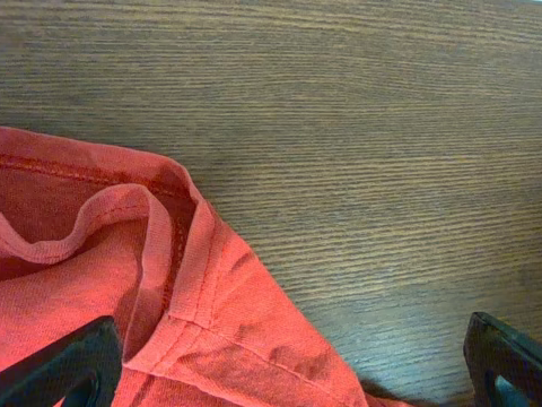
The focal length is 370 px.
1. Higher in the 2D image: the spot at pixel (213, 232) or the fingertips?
In the 2D image, the spot at pixel (213, 232) appears higher than the fingertips.
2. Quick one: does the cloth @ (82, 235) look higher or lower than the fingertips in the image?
The cloth @ (82, 235) is higher in the image.
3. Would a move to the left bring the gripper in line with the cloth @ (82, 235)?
Yes.
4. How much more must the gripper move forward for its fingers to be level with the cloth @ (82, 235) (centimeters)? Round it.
Looks like 4 centimeters.
